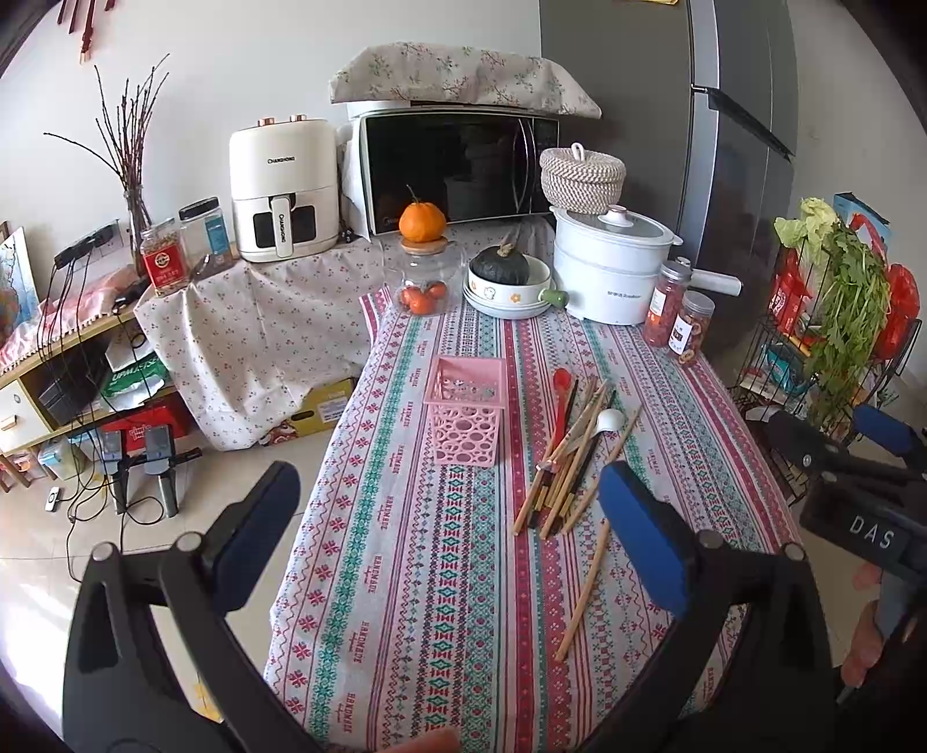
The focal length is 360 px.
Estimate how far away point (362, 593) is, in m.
0.263
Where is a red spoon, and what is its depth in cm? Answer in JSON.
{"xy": [561, 377], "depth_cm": 48.8}
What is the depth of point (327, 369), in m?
0.775
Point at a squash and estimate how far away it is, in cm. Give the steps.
Location: (503, 265)
Opposite edges: (470, 264), (528, 264)
Size in the image = 528 − 470 = 58 px
Real size ≈ 10.2 cm
Depth = focal length × real size ÷ size in the image = 360 × 10.2 ÷ 58 = 63.3 cm
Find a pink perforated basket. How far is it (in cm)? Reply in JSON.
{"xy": [458, 430], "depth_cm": 35.0}
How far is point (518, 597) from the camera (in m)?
0.261
